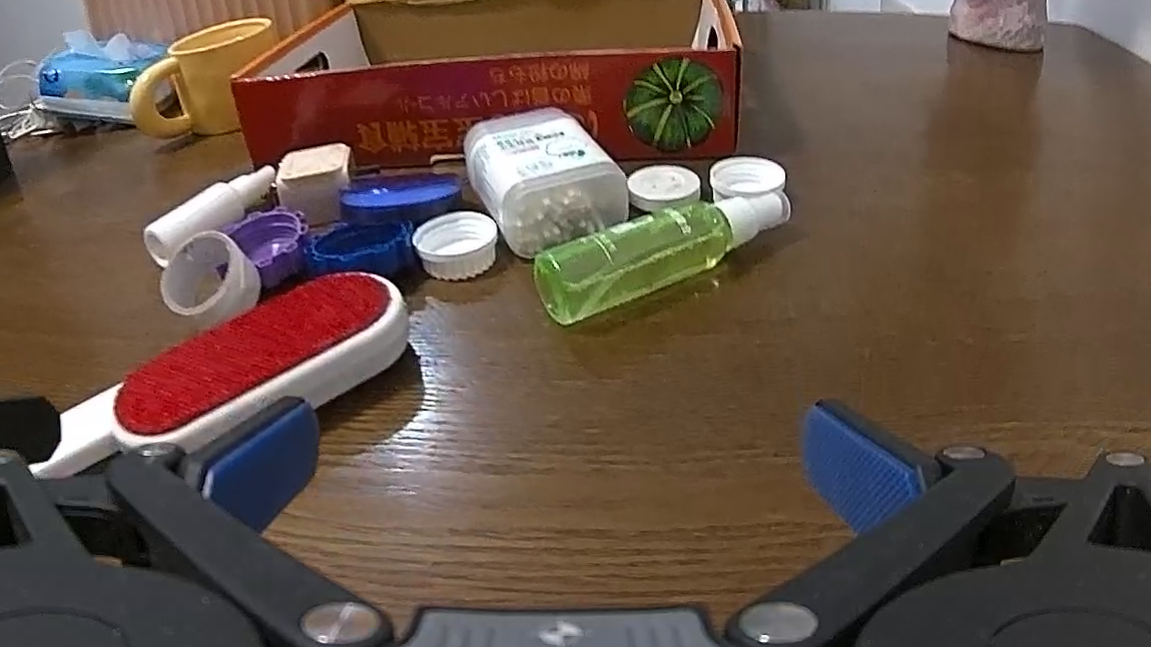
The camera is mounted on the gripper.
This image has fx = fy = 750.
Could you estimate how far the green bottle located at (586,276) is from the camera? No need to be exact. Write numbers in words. thirty-one centimetres
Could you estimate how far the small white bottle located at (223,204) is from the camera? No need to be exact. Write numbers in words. forty-one centimetres
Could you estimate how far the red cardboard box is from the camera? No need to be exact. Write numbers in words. forty-two centimetres
